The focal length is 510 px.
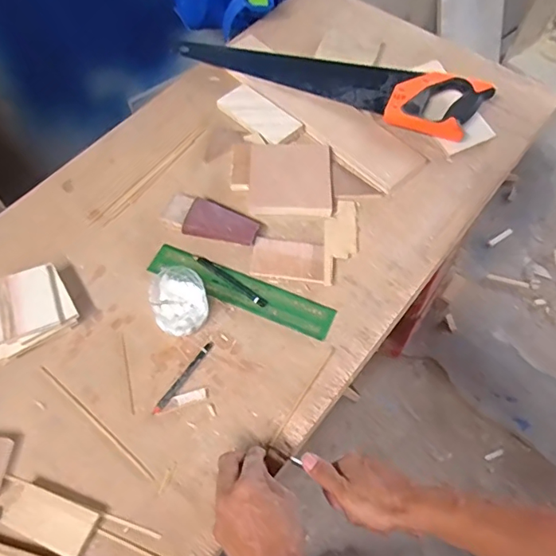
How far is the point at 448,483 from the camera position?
1320 millimetres

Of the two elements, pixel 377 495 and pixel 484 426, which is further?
pixel 484 426

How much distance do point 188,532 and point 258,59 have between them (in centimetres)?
71.2

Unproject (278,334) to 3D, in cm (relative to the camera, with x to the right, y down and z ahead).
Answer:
(0.0, 7.1, 64.1)

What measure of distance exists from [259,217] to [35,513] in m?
0.44

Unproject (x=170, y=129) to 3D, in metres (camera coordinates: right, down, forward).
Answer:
(-0.165, -0.229, 0.792)

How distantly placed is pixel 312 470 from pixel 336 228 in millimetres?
324

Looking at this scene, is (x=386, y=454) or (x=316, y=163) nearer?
(x=316, y=163)

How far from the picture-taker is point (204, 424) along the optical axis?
586 millimetres

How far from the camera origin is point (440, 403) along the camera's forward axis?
4.553 ft

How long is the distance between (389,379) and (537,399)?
392mm

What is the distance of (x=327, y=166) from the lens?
2.484 feet

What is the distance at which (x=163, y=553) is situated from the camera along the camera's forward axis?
519 mm

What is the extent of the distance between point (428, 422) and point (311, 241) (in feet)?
2.88

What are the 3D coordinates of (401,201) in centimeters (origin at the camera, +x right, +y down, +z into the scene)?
(17.8, -11.0, 74.3)

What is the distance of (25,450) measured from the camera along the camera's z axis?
566mm

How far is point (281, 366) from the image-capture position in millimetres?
619

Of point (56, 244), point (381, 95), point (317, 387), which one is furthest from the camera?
point (381, 95)

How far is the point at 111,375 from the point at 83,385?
34mm

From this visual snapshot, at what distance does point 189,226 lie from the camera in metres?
0.70

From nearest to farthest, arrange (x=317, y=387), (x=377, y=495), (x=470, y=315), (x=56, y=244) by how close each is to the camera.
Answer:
(x=377, y=495) < (x=317, y=387) < (x=56, y=244) < (x=470, y=315)

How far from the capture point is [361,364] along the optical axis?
62.6 cm

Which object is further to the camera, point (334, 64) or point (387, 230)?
point (334, 64)
